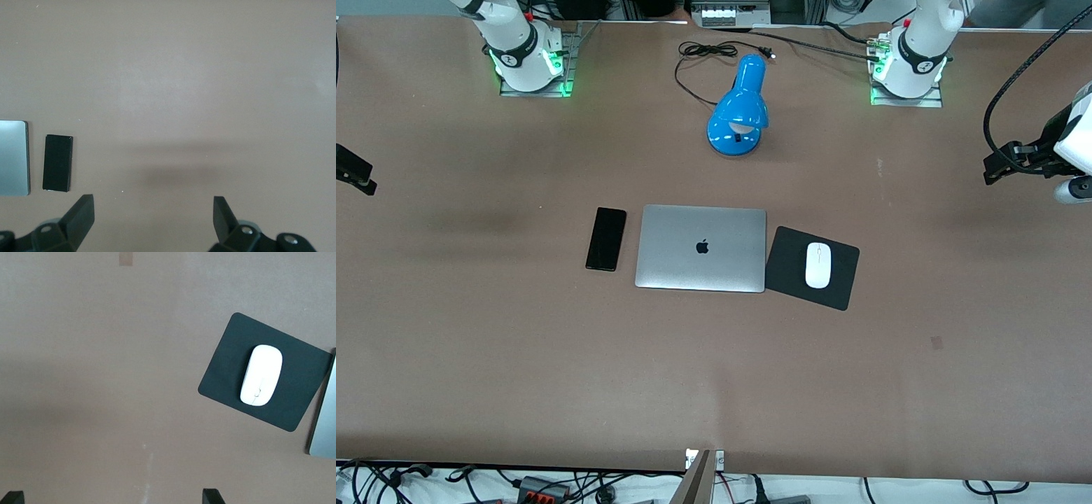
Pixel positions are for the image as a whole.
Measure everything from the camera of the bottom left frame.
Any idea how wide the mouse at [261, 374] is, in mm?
I'd put it at 61 millimetres.
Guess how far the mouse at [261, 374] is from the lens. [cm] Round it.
53 centimetres.
